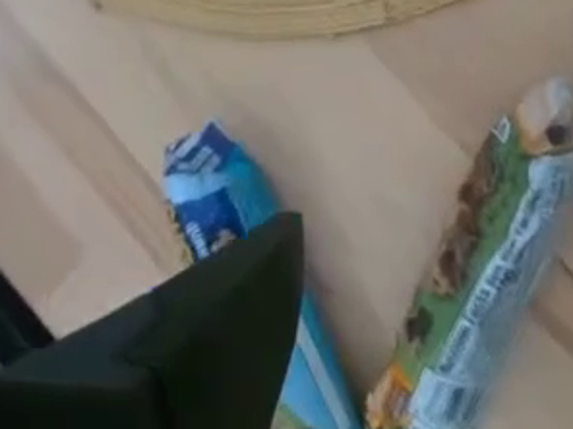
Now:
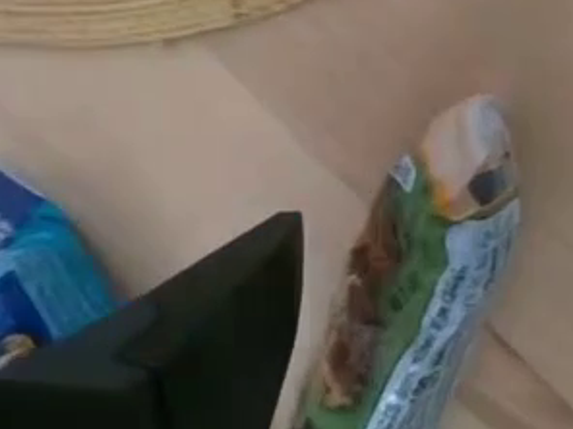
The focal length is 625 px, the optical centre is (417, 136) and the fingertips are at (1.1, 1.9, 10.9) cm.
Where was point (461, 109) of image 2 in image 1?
[545, 85]
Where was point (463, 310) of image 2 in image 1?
[539, 221]
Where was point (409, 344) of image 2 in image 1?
[499, 247]
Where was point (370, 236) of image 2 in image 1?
[475, 176]
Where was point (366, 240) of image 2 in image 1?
[472, 179]
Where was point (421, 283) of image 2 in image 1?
[509, 203]
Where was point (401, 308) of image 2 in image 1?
[494, 221]
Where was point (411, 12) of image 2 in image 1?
[513, 18]
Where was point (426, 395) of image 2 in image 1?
[509, 288]
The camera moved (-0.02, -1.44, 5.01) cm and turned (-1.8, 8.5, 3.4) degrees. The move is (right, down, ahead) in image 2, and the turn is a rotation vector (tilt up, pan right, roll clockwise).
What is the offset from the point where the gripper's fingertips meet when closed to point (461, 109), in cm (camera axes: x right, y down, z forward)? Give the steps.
Match in image 1: (545, 85)
Lens distortion: small
Without the rotation = (545, 85) rotated by (1.8, -8.5, -3.4) degrees = (447, 62)
Shift in y = 62 - 109 = -47 px
Pixels from centre = 62 - 136 = -74 px
Depth = (focal length * move down - pixels from centre * move ahead) / shift = (625 * (-1.44) - (-74) * 5.01) / (-47) = (-900 - (-370.74)) / (-47) = -529.26 / (-47) = 11.3 cm
Right of the camera = (x - centre x) * depth / focal length = (461 - 417) * 11.3 / 625 = 0.8 cm
Down from the camera = (y - centre y) * depth / focal length = (109 - 136) * 11.3 / 625 = -0.5 cm
Offset = (right, down, depth) - fingertips = (0.8, -0.5, 11.3) - (1.1, 1.9, 10.9) = (-0.3, -2.4, 0.4) cm
Is that point where the fingertips would close? no
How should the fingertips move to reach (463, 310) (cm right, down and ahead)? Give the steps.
Match in image 1: (539, 221)
Lens distortion: small
Without the rotation = (539, 221) rotated by (1.8, -8.5, -3.4) degrees = (449, 195)
Shift in y = 195 - 310 = -115 px
Pixels from centre = 195 - 136 = 59 px
Depth = (focal length * move down - pixels from centre * move ahead) / shift = (625 * (-1.44) - 59 * 5.01) / (-115) = (-900 - 295.59) / (-115) = -1195.59 / (-115) = 10.4 cm
Right of the camera = (x - centre x) * depth / focal length = (463 - 417) * 10.4 / 625 = 0.8 cm
Down from the camera = (y - centre y) * depth / focal length = (310 - 136) * 10.4 / 625 = 2.9 cm
Offset = (right, down, depth) - fingertips = (0.8, 2.9, 10.4) - (1.1, 1.9, 10.9) = (-0.3, 1.0, -0.5) cm
Is that point where the fingertips would close? yes
